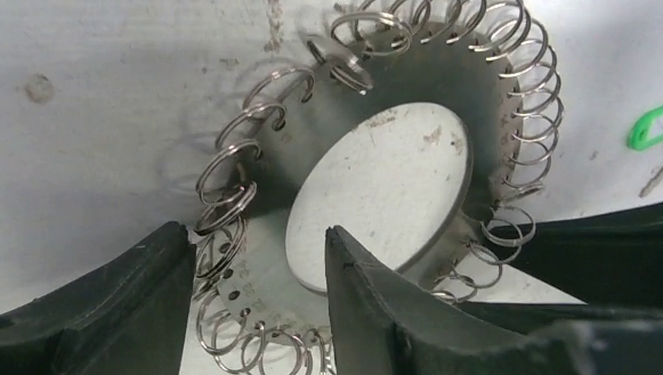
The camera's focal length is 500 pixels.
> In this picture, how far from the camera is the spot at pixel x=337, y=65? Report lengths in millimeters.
around 149 millimeters
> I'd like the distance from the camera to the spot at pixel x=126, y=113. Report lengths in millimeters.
around 121 millimeters
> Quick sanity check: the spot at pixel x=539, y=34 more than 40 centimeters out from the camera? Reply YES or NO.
NO
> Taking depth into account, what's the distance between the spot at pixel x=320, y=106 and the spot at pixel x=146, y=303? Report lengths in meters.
around 0.082 meters
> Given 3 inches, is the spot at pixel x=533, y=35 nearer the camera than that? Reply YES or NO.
NO
